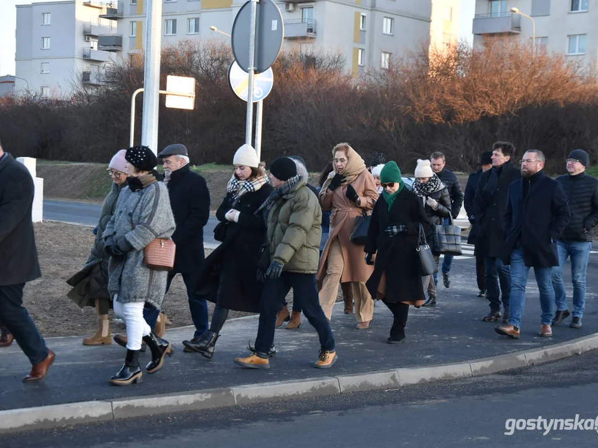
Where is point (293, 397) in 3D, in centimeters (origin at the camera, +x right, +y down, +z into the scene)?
(-4, 131, 694)

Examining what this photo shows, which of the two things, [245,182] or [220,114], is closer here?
[245,182]

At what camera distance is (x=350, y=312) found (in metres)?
10.7

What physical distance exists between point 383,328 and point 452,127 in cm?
2234

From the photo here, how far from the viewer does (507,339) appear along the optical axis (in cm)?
924

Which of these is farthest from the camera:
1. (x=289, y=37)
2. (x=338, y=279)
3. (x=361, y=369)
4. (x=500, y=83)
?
(x=289, y=37)

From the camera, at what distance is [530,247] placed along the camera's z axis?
30.4 feet

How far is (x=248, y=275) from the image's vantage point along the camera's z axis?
25.7 ft

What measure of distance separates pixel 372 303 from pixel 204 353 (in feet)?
8.71

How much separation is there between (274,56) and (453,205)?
325 centimetres

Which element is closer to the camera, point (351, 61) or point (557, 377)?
point (557, 377)

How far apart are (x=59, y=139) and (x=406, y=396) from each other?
1783 inches

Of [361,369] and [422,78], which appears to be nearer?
[361,369]

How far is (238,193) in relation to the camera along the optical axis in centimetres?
791

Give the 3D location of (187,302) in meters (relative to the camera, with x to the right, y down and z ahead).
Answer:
(-1.32, 0.93, 10.80)

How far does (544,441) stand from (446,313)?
5.00 m

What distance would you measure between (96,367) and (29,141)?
45469 millimetres

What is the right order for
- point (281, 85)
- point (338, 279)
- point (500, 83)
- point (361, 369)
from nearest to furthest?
1. point (361, 369)
2. point (338, 279)
3. point (500, 83)
4. point (281, 85)

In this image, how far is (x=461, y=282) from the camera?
13.8 m

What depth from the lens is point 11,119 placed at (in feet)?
167

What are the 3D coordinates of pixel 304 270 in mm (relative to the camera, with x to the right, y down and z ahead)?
(43, 380, 7512)

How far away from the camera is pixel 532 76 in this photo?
3030cm

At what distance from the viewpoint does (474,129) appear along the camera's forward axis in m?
30.9
